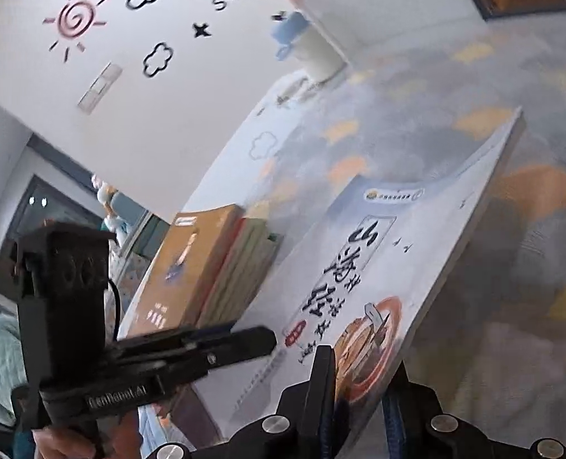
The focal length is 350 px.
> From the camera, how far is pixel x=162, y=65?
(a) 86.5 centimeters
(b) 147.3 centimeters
(b) 147.3 centimeters
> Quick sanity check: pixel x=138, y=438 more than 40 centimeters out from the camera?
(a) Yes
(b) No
(b) No
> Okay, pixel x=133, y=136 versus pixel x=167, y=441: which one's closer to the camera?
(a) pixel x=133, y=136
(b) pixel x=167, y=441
(b) pixel x=167, y=441
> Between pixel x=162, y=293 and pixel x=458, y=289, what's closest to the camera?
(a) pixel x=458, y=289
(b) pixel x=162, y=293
(a) pixel x=458, y=289
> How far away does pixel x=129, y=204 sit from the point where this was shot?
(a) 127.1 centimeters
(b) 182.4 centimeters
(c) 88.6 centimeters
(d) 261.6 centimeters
(b) 182.4 centimeters
